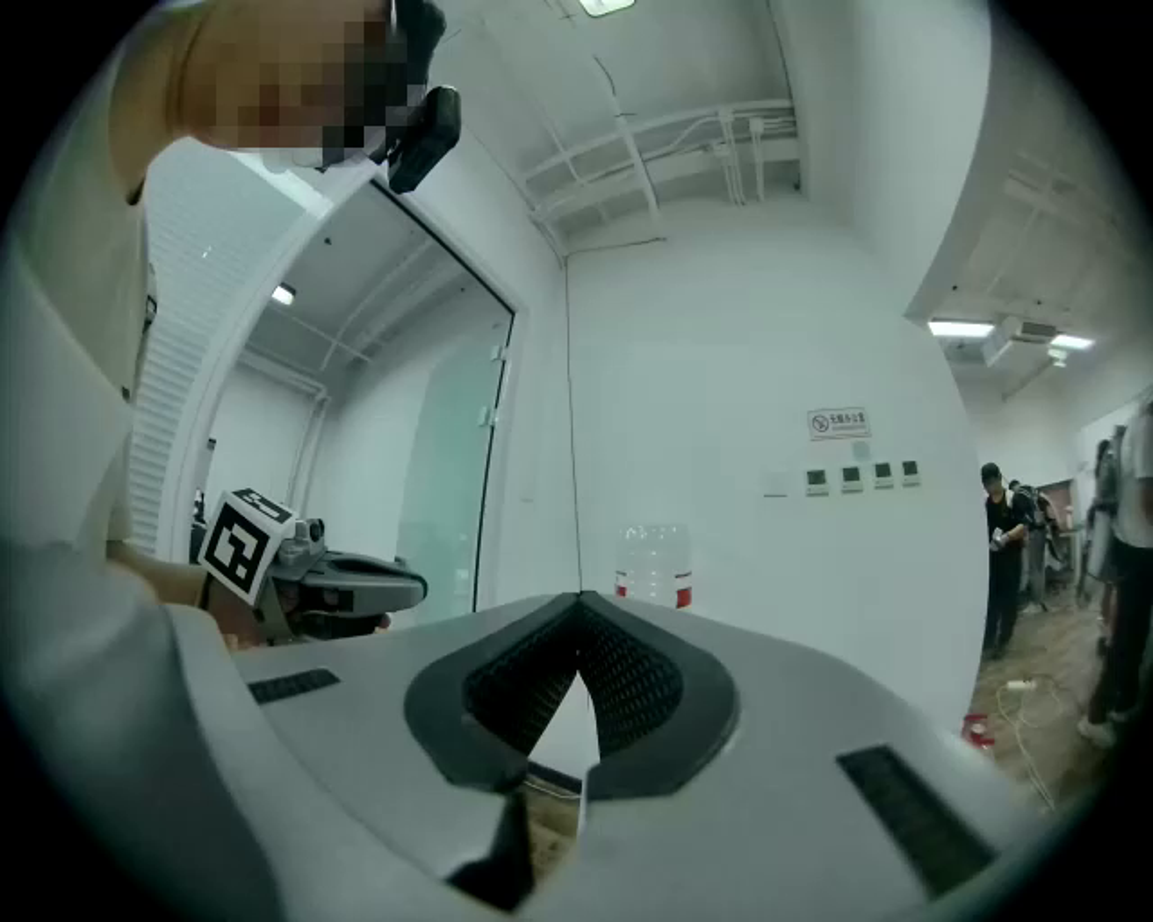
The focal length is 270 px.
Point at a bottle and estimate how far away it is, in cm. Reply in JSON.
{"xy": [654, 568], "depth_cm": 73.9}
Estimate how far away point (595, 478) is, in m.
1.157
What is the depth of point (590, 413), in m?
1.253
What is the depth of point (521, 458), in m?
1.197
